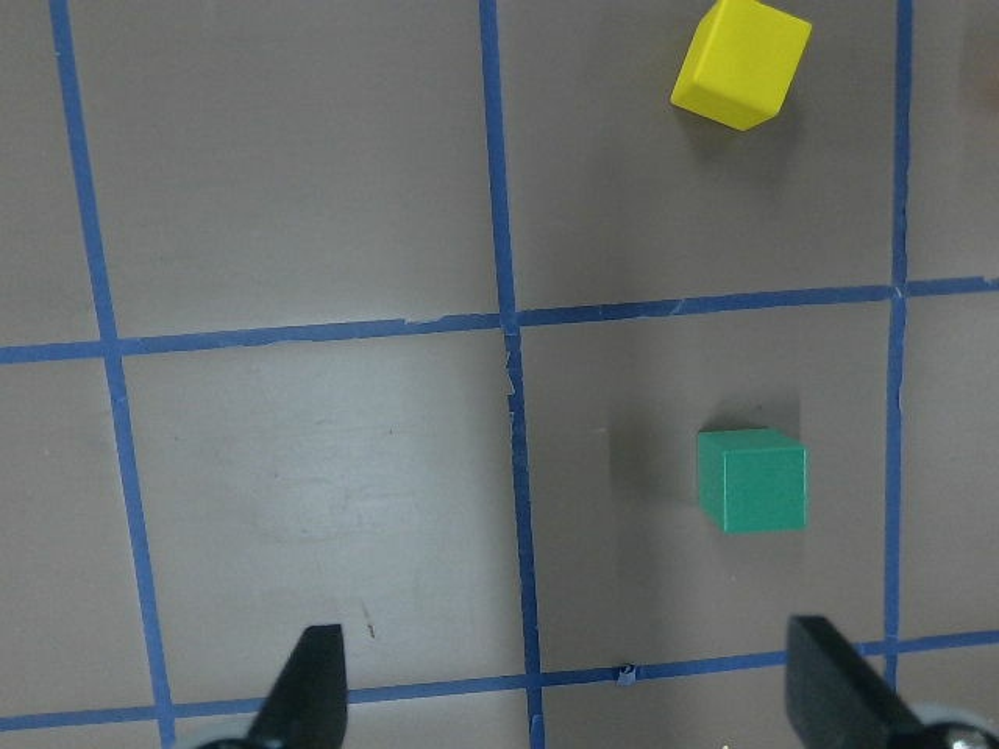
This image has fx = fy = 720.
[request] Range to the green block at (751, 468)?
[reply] 41.0 cm
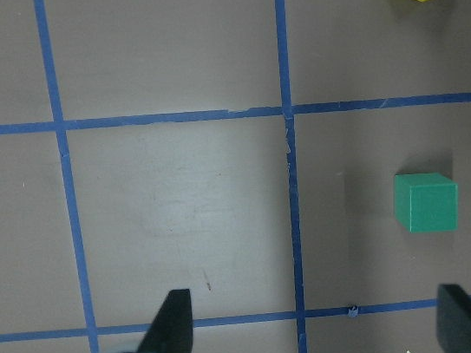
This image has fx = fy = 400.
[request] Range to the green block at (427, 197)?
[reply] 40.1 cm
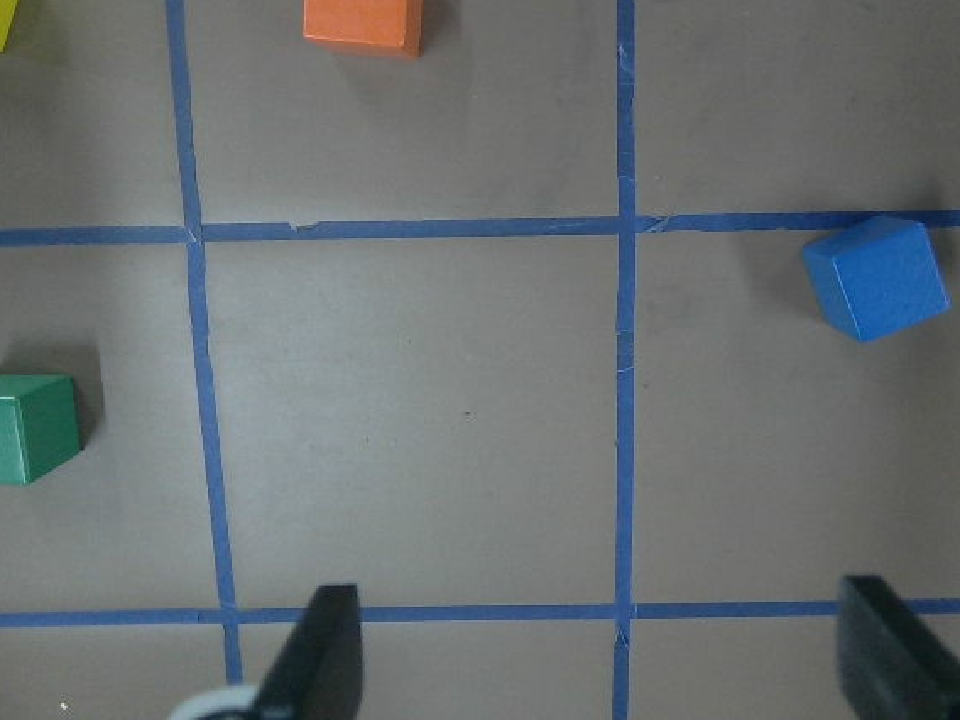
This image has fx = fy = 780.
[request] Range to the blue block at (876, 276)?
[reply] 39.5 cm
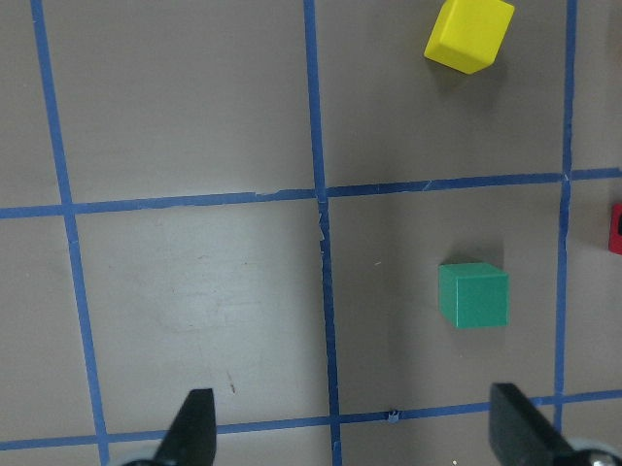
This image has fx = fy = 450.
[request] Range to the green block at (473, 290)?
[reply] 40.6 cm
